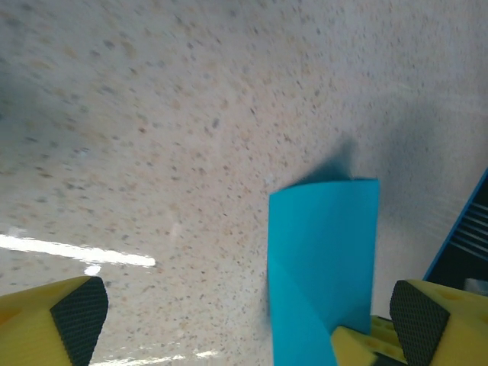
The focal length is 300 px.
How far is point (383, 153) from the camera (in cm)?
30.8
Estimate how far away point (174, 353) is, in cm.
21.7
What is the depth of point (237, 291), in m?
0.237
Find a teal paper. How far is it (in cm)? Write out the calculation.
Pixel: (322, 223)
Opposite edges: (269, 271), (372, 274)
Size in the image = √((372 − 269)² + (274 − 271)²) = 103 px
True size ≈ 8.1 cm
Distance = focal length × true size ÷ size in the image = 300 × 8.1 ÷ 103 = 23.6 cm
